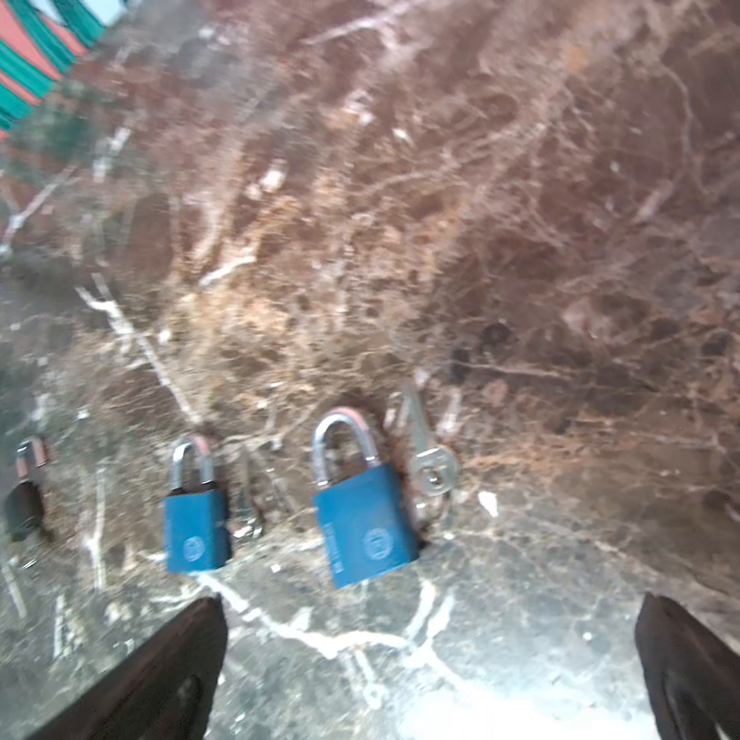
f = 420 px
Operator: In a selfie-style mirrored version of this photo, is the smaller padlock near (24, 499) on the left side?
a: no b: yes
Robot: a: no
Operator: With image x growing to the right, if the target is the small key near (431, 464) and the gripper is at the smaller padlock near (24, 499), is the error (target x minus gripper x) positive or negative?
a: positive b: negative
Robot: a: positive
